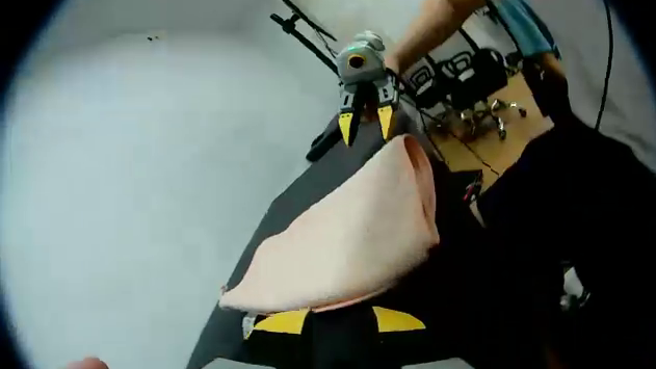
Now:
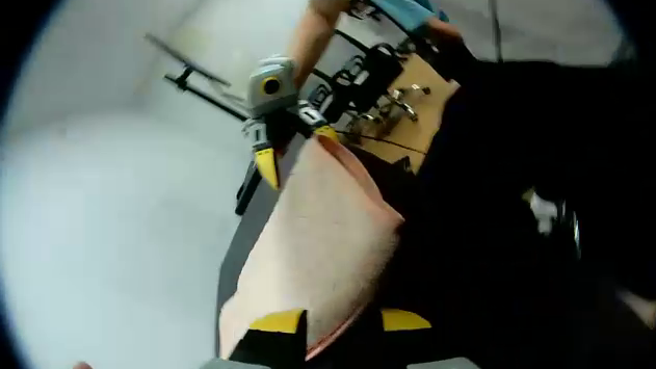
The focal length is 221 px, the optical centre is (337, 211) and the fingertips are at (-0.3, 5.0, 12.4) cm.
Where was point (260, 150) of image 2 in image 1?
[344, 113]
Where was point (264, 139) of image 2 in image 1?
[349, 105]
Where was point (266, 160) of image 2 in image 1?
[346, 122]
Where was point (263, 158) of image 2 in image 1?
[344, 121]
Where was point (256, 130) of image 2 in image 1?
[346, 95]
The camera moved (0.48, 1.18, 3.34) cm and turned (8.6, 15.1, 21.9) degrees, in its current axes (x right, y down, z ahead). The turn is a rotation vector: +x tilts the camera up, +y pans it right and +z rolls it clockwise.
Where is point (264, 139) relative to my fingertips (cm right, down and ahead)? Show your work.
In image 1: (349, 105)
Lens distortion: too large to triangulate
Depth ≈ 26.5 cm
Right of the camera ≈ -9.4 cm
Down from the camera ≈ -9.3 cm
From the fingertips = (right, down, depth) − fingertips = (-9.4, -9.3, 26.5) − (-0.3, 5.0, 12.4) = (-9.1, -14.3, 14.1) cm
Between the fingers? no
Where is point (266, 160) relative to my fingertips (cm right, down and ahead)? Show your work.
In image 1: (346, 122)
Lens distortion: too large to triangulate
Depth ≈ 24.9 cm
Right of the camera ≈ -8.4 cm
Down from the camera ≈ -6.1 cm
From the fingertips = (right, down, depth) − fingertips = (-8.4, -6.1, 24.9) − (-0.3, 5.0, 12.4) = (-8.1, -11.1, 12.5) cm
Between the fingers? no
